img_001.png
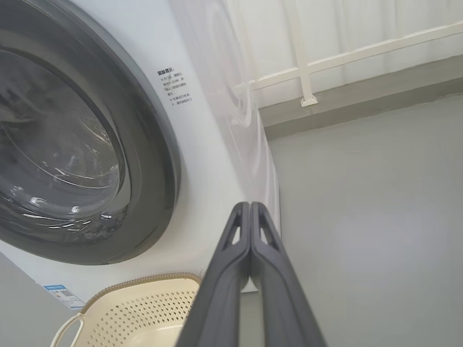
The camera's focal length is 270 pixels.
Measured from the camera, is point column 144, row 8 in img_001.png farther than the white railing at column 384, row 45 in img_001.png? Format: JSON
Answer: {"result": false}
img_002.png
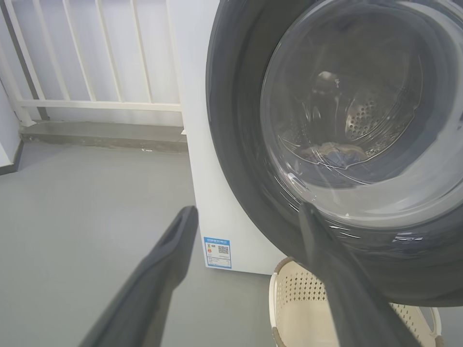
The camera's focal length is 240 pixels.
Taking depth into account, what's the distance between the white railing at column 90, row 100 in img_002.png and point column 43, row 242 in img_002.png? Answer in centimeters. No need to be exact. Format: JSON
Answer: {"result_cm": 87}
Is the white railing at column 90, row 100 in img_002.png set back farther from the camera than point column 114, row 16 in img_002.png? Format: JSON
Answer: {"result": true}
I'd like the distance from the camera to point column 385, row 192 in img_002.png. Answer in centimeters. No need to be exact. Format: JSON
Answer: {"result_cm": 43}
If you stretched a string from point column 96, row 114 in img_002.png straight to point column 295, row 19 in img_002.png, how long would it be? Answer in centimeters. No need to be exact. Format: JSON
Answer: {"result_cm": 147}
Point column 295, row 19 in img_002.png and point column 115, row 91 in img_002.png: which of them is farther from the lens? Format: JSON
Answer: {"result": "point column 115, row 91 in img_002.png"}
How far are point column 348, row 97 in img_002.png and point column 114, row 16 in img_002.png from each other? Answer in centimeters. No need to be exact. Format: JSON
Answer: {"result_cm": 119}
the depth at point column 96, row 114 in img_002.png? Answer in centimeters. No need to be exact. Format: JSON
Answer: {"result_cm": 146}
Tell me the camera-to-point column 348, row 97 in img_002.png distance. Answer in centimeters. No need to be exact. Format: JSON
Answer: {"result_cm": 38}
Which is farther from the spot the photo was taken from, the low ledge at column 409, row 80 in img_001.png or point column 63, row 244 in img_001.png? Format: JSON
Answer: {"result": "low ledge at column 409, row 80 in img_001.png"}
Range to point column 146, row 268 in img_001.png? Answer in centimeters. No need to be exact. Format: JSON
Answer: {"result_cm": 54}
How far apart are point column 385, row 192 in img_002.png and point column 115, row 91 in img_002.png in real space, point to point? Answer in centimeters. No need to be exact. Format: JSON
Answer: {"result_cm": 136}
